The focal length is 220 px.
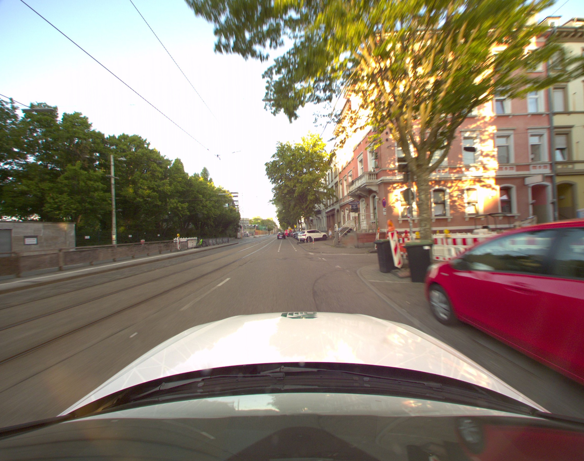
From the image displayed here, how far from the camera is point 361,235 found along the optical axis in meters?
16.3

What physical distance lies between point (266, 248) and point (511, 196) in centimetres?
2028

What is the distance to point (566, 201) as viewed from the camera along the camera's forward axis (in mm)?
17055

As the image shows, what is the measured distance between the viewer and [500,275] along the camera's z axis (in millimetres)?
2301

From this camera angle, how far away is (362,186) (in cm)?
1788

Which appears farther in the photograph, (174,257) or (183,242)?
(183,242)

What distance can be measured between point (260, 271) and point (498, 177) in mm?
19238

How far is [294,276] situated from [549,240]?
596cm

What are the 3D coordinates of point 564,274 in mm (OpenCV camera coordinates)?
(2187, 366, 1783)

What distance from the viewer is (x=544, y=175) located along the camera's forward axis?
1643 centimetres

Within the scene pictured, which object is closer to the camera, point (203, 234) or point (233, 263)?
point (233, 263)

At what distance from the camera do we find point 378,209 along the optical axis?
57.6ft

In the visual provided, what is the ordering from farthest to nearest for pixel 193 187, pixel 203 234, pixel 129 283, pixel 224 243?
1. pixel 203 234
2. pixel 193 187
3. pixel 224 243
4. pixel 129 283

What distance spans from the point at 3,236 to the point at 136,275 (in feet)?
60.2

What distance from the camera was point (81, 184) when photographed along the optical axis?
20.6 m

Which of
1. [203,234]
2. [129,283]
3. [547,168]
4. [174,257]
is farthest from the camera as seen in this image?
[203,234]

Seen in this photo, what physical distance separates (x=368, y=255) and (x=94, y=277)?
41.0 feet

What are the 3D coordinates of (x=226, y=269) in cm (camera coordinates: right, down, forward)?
(-294, 167, 927)

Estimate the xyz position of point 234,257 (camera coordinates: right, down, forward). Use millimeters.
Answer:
(-3830, 1743, 13643)

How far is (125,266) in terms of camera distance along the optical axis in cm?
1094

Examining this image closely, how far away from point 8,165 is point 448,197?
127 feet

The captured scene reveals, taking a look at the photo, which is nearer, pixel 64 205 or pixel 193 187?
pixel 64 205

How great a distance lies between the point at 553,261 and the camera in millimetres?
1922
